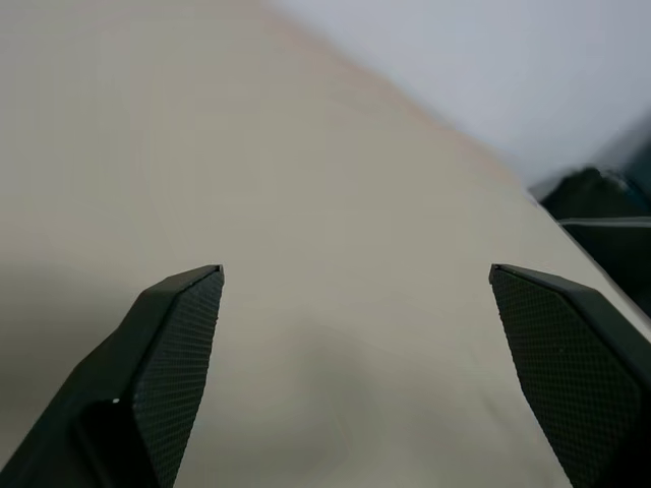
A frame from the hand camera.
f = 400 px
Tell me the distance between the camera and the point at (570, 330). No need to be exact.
7 centimeters

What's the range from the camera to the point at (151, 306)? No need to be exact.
7 centimeters

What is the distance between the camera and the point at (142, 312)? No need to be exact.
7 centimeters

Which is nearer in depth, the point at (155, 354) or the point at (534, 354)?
the point at (155, 354)

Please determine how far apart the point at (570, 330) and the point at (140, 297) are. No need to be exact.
8 centimeters

